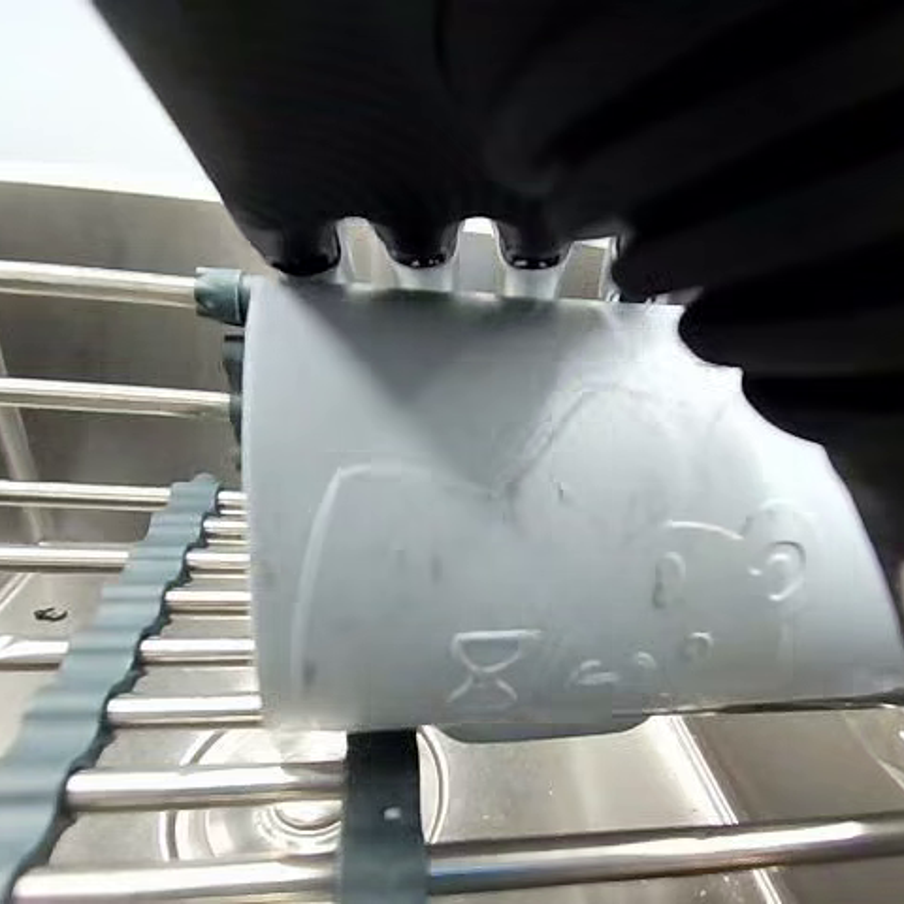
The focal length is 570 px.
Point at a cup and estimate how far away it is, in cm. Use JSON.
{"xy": [530, 528], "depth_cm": 8.3}
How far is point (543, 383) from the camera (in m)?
0.087
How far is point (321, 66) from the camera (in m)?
0.050
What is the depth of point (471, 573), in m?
0.082
